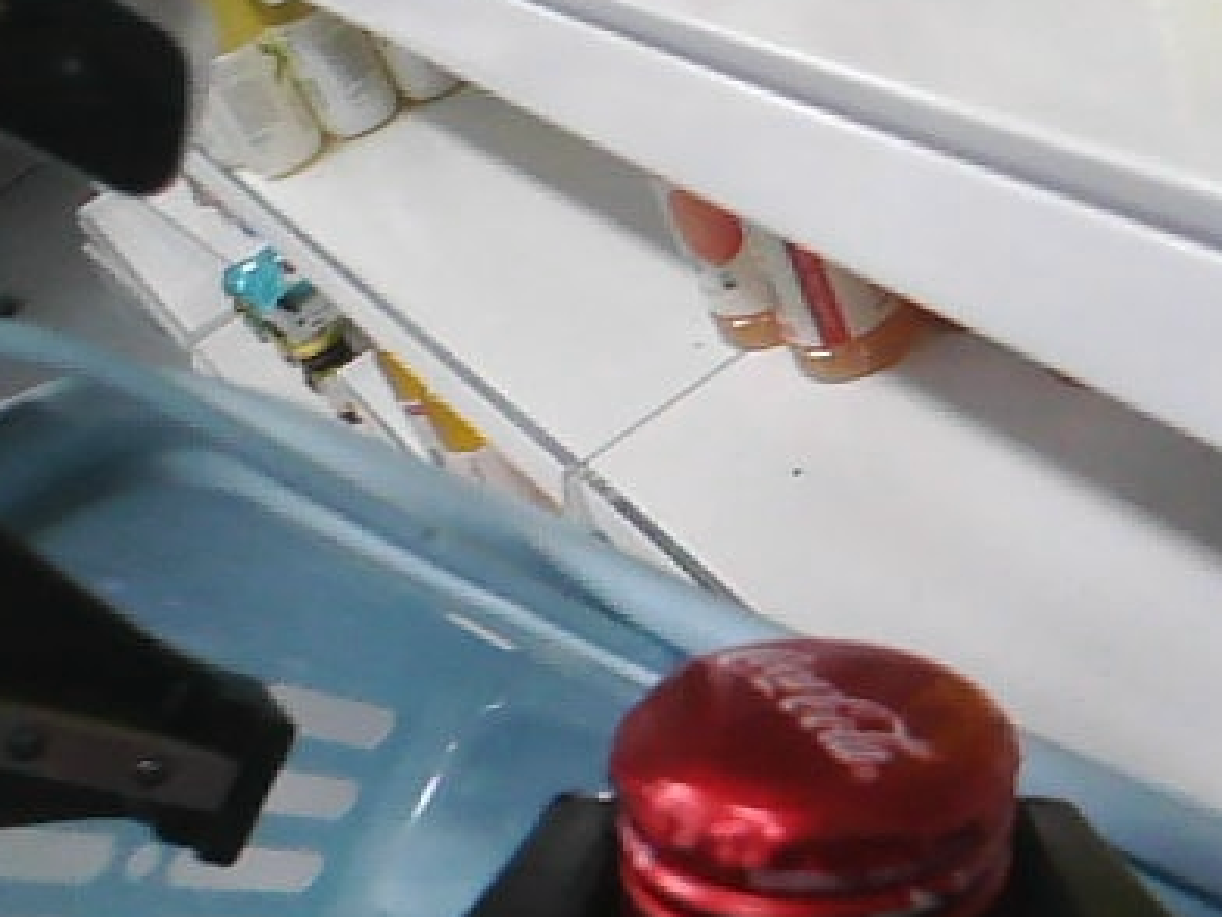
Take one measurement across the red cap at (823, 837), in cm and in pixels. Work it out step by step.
Real size ≈ 2.5 cm
Edges: (621, 837), (1008, 837)
Apparent size = 1008 - 621 = 387 px
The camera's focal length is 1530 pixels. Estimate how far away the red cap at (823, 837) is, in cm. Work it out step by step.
Distance = focal length * real size / apparent size = 1530 * 2.5 / 387 = 9.9 cm
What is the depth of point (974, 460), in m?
0.65
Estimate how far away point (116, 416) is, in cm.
23.6
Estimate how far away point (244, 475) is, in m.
0.24
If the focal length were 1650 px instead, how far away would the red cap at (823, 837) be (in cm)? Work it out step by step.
Distance = focal length * real size / apparent size = 1650 * 2.5 / 387 = 10.7 cm
